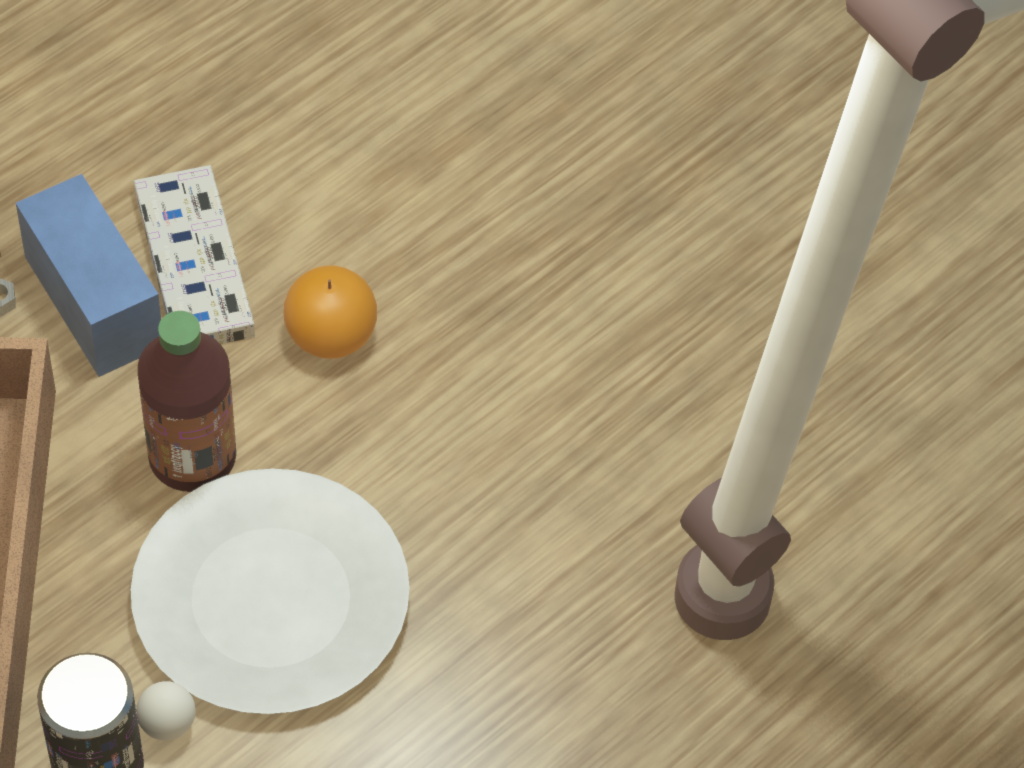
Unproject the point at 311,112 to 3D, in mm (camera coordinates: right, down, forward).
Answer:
(-166, -225, 2567)

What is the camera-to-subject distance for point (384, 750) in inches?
88.97

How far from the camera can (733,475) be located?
2.172 meters

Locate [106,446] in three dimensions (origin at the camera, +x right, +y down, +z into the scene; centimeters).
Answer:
(-31.2, 4.8, 238.9)

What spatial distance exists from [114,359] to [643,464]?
0.420 meters

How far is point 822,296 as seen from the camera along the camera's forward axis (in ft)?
6.537

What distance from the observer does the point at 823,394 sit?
7.994ft

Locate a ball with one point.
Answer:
(165, 711)

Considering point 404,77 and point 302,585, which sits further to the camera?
point 404,77

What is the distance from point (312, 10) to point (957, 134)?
21.74 inches

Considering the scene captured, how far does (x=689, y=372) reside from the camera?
244.3 centimetres

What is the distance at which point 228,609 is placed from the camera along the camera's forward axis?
231.3cm

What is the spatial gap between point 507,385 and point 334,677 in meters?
0.294

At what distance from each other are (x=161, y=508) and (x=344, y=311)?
0.676 ft

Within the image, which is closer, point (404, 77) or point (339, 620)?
point (339, 620)

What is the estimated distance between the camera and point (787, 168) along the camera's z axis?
255.3cm

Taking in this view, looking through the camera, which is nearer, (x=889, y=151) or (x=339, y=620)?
(x=889, y=151)

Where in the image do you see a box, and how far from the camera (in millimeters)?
(194, 252), 2464 millimeters

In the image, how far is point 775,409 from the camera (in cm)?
209.3
